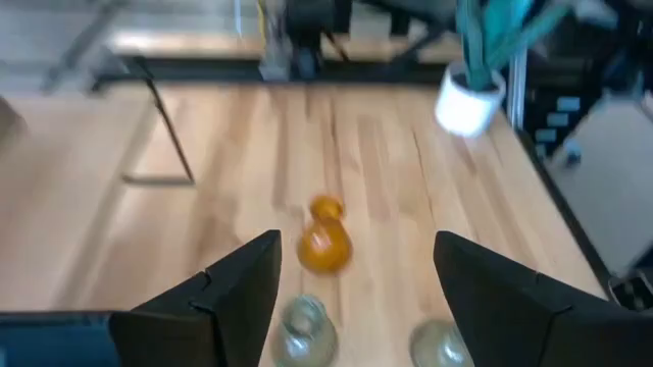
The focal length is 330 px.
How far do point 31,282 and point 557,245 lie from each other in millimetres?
550

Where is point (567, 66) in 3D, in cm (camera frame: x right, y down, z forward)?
(51.0, -25.7, 69.9)

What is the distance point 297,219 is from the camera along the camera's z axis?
0.44 metres

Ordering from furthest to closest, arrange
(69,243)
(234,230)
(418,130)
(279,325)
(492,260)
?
1. (418,130)
2. (234,230)
3. (279,325)
4. (69,243)
5. (492,260)

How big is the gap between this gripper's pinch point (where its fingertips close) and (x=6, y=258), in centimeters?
27.2

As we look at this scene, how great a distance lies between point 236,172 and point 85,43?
245.0cm

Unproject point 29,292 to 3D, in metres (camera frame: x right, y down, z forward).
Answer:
(-0.202, 0.071, 0.220)

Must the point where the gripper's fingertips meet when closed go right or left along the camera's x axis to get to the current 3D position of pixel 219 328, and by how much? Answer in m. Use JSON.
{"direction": "left", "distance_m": 0.031}

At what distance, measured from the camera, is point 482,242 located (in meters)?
0.43

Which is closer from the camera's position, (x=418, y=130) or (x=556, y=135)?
(x=418, y=130)

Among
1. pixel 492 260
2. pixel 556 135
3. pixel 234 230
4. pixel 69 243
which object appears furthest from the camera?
pixel 556 135

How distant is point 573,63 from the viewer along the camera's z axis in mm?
700

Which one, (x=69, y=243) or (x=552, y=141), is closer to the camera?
(x=69, y=243)

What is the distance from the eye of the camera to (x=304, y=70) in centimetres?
60.0

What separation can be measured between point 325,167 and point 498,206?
0.26 meters

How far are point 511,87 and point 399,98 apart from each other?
20.5 centimetres

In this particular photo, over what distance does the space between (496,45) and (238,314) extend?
551 millimetres

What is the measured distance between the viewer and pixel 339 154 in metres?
0.51

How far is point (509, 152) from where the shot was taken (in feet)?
1.78

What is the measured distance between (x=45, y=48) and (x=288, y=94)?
2440 mm

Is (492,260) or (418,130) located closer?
(492,260)

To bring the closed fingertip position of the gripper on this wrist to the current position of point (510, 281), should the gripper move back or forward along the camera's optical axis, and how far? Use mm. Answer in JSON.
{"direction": "back", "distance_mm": 40}

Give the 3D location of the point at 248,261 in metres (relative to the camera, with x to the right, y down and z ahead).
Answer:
(-0.020, 0.018, 0.081)

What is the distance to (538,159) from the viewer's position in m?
0.54

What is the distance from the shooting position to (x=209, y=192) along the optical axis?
456mm

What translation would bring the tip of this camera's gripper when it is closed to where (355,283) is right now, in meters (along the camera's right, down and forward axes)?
(0.021, 0.095, 0.279)

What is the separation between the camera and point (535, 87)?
67.0cm
